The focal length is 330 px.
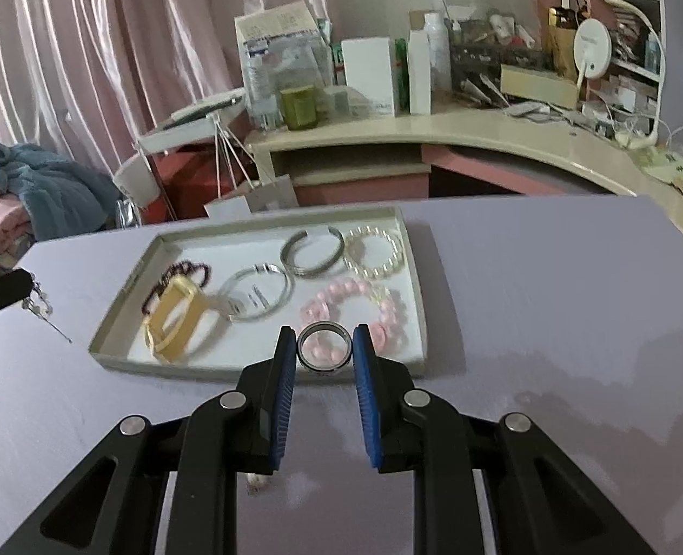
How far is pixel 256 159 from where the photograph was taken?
26.11 inches

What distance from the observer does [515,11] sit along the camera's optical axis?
67.2 cm

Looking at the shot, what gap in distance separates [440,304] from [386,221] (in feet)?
0.39

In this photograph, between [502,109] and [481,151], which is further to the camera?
[502,109]

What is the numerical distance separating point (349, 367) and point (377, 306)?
69 mm

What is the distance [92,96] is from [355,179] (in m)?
0.98

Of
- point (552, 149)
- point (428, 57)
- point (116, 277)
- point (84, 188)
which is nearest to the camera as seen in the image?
point (116, 277)

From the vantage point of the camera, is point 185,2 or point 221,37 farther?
point 221,37

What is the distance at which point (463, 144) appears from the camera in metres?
0.59

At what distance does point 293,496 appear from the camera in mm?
177

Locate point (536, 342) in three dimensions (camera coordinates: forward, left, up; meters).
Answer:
(0.232, -0.157, -0.054)

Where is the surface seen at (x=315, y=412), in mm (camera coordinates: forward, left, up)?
(220, 18, -95)

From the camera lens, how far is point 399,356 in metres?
0.24

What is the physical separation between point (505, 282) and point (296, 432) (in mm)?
219

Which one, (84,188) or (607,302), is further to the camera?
(84,188)

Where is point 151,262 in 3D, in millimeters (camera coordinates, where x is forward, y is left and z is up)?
(355, 228, 15)

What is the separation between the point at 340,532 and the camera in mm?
157

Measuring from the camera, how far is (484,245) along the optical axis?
1.058 ft

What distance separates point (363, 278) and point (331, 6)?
2.737ft

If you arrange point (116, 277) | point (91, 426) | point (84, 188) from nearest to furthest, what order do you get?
1. point (91, 426)
2. point (116, 277)
3. point (84, 188)

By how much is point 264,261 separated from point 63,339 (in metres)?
0.27

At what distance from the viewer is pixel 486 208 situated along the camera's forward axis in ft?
1.21

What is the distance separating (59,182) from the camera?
0.79 metres
